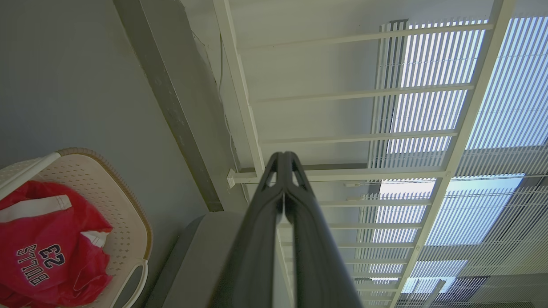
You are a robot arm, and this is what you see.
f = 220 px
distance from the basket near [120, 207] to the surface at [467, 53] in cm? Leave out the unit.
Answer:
118.0
